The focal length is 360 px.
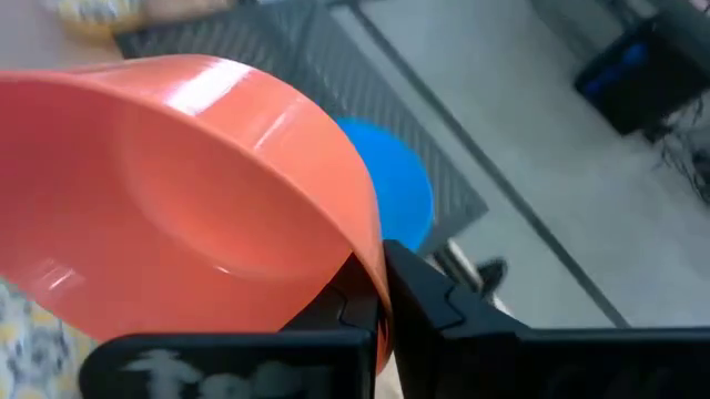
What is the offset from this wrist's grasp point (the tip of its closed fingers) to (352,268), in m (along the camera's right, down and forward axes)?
(-0.011, -0.002, -0.027)

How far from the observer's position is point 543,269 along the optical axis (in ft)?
5.538

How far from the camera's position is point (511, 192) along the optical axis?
6.045 ft

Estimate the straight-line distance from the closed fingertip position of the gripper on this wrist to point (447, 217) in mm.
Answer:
239

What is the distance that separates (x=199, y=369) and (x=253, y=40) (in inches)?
14.68

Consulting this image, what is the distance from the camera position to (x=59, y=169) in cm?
11.4

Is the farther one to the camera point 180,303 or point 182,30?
point 182,30

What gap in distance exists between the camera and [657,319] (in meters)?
1.780

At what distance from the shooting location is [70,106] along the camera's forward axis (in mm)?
104

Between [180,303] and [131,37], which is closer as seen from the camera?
[180,303]

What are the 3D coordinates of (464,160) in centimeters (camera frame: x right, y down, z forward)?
(56.1, -19.1, 182.4)

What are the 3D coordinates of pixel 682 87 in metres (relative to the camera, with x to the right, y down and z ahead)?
(1.854, -0.624, 2.013)

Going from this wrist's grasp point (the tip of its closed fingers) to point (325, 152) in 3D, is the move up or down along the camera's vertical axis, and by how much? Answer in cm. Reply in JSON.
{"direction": "up", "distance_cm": 3.0}

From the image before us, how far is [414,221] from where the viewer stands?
0.917 ft

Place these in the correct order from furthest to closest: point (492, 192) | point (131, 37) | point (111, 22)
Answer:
point (492, 192)
point (111, 22)
point (131, 37)

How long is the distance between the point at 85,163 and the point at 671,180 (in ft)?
10.044

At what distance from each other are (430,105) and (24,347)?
1851 mm

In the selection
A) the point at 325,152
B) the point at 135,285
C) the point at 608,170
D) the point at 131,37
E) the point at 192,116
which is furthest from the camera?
the point at 608,170

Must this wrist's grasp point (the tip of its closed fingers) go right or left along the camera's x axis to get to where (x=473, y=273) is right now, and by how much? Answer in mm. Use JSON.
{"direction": "right", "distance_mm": 142}

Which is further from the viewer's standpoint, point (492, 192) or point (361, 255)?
point (492, 192)

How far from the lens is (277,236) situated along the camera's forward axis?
0.142m

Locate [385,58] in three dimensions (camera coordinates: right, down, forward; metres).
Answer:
(0.176, -0.763, 1.967)

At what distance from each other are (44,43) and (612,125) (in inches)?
112.66

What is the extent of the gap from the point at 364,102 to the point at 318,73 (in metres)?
0.054

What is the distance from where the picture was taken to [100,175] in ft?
0.409

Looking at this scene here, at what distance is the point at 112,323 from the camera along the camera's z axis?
0.127 metres

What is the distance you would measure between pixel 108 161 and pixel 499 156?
2.001 metres
